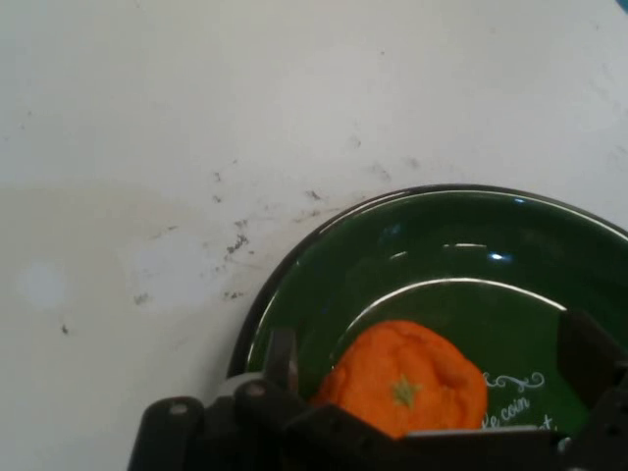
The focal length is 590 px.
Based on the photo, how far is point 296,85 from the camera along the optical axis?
0.342m

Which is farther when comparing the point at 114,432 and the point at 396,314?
the point at 396,314

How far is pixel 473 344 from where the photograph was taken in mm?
259

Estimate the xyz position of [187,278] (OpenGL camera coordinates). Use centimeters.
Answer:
(-5.4, -1.9, -25.6)

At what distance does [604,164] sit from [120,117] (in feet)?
0.891

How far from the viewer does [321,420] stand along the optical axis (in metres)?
0.110

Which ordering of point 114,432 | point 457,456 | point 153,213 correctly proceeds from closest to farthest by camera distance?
point 457,456 → point 114,432 → point 153,213

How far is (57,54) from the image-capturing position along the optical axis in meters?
0.323

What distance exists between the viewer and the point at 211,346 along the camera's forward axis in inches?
9.40

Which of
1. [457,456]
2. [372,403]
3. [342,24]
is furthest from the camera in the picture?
[342,24]

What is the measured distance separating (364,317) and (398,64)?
7.33 inches

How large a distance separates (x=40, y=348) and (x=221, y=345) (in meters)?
0.067

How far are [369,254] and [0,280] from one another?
0.497 ft

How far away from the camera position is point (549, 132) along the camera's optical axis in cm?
35.6

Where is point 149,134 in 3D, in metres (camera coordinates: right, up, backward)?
(-0.083, 0.050, -0.300)

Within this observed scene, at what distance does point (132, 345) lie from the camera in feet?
0.767

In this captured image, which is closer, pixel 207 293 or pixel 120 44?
pixel 207 293

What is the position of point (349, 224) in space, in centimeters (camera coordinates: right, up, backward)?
(1.5, 0.4, -25.1)

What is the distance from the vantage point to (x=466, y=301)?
0.270m

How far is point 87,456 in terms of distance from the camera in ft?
0.680

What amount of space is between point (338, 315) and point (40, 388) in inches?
4.55

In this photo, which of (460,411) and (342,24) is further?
(342,24)

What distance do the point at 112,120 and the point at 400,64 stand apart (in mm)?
177
